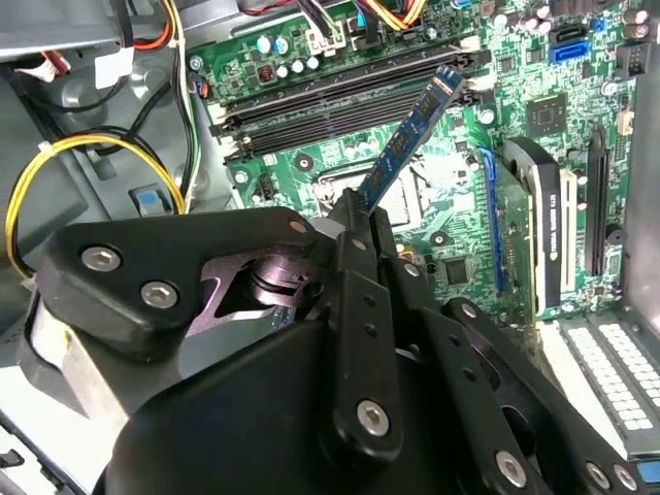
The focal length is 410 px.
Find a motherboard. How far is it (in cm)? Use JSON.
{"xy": [519, 237], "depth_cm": 21.9}
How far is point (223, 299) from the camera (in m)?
0.106
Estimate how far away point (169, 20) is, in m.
0.209
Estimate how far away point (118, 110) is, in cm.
26.7
